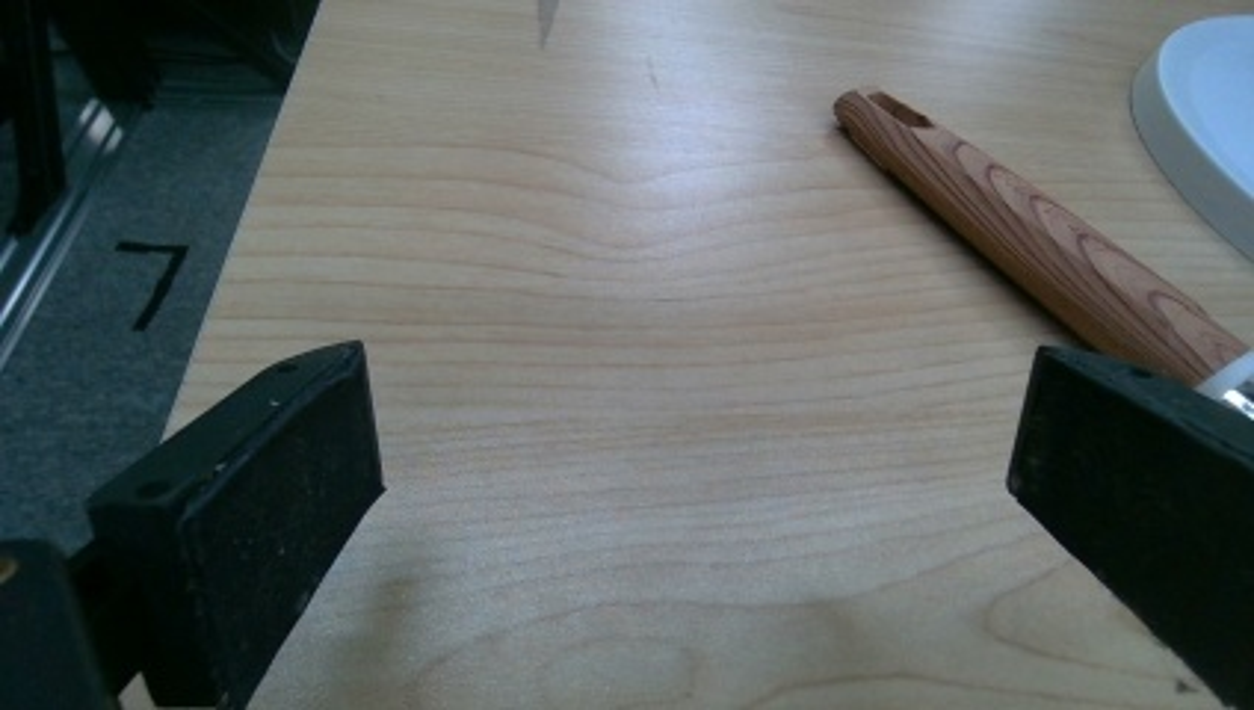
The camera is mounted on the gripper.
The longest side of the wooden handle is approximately 0.116 meters.
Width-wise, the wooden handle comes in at 0.019 meters.
